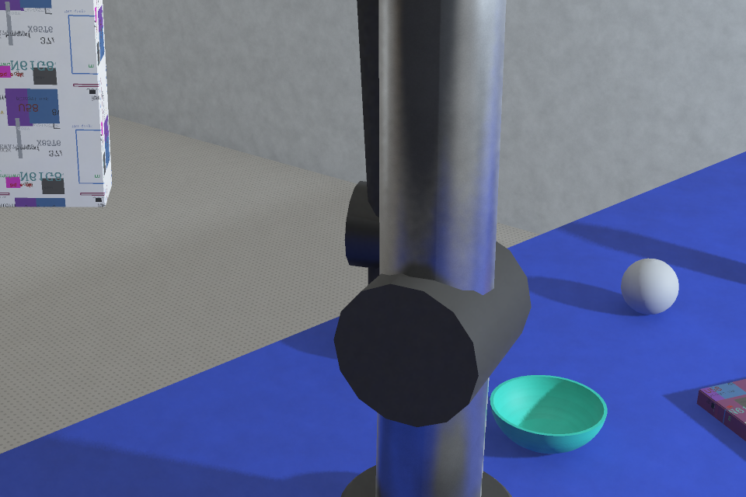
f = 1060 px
the bowl @ x=548, y=412 depth (from camera): 101 centimeters.
farther from viewpoint the point at x=121, y=456 vs the ball @ x=650, y=286: The ball @ x=650, y=286.
the point at x=419, y=348 depth value: 72 centimeters.
